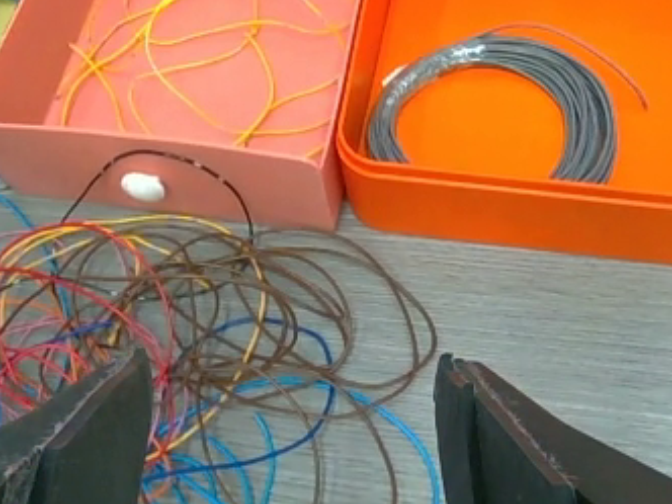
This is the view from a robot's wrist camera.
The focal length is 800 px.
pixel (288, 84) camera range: 442 mm
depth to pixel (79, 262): 407 mm
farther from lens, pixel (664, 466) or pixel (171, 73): pixel (171, 73)
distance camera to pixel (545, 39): 431 mm
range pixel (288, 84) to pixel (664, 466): 269 mm
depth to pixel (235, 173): 361 mm
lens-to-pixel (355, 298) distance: 380 mm
